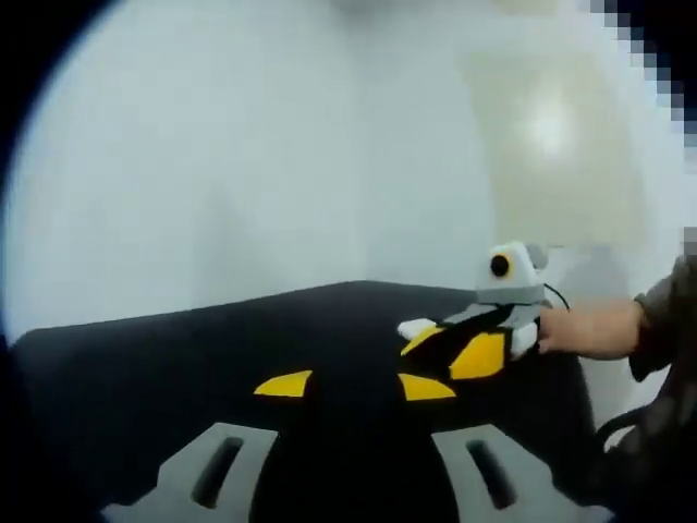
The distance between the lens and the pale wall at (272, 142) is 560 millimeters.
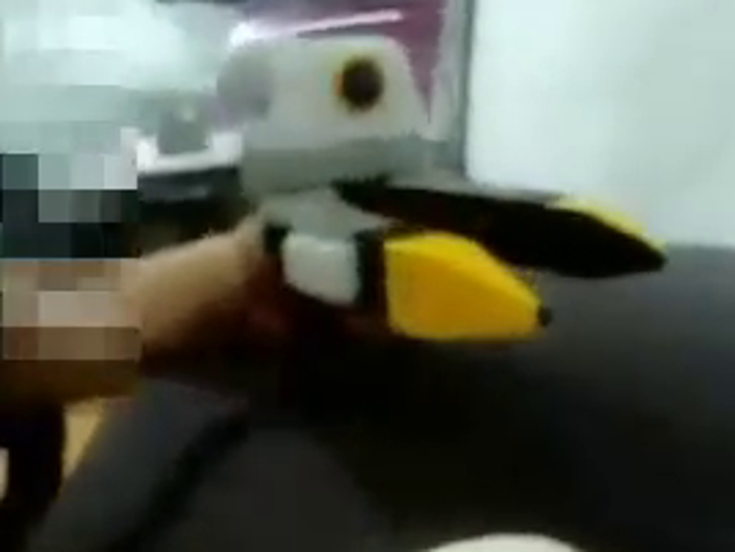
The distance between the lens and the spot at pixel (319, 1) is 800 millimeters.
